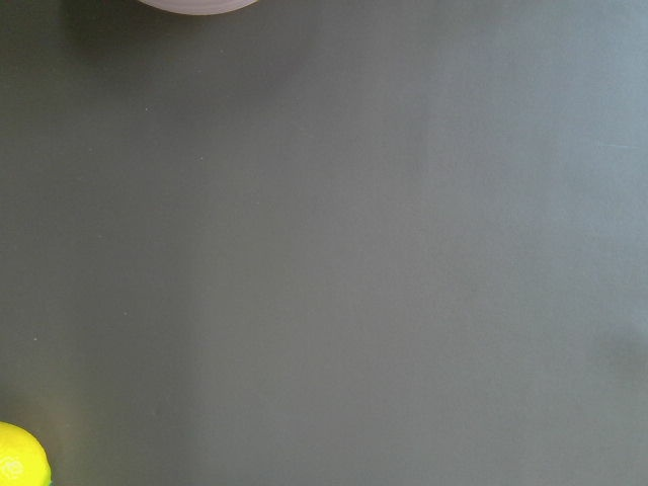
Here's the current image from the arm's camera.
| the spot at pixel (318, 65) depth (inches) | 15 |
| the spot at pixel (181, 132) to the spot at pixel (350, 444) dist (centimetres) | 30 |
